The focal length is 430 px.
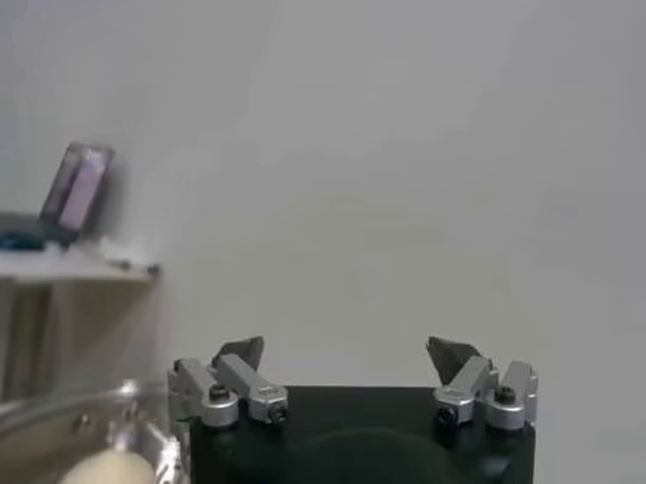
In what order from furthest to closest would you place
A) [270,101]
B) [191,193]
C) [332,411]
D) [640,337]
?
[191,193], [270,101], [640,337], [332,411]

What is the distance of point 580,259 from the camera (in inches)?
15.91

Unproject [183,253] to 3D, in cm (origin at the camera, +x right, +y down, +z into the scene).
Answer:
(-29.4, 2.4, 91.0)

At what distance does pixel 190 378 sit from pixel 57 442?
28.7 cm

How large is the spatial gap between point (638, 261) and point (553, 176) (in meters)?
0.11

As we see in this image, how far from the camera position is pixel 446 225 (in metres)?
0.51

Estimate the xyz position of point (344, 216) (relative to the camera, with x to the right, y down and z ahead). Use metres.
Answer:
(0.030, -0.037, 0.619)

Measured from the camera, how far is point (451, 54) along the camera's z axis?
522mm

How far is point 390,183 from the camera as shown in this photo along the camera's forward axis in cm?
56.7

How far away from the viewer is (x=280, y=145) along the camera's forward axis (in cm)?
73.1

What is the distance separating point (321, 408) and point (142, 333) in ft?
3.14

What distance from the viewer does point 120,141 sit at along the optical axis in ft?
3.75

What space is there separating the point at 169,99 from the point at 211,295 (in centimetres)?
48.2

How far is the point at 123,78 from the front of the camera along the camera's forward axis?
1.16m

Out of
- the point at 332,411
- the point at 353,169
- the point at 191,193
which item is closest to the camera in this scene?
the point at 332,411

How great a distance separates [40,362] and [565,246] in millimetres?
1648

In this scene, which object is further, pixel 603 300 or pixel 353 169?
pixel 353 169

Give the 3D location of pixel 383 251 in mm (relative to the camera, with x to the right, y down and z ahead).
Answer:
(79, 13, 565)

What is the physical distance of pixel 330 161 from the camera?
64.6cm

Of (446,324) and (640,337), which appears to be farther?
(446,324)

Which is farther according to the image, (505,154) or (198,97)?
(198,97)

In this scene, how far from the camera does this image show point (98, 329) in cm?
116.7

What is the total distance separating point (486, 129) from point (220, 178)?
1.726 ft
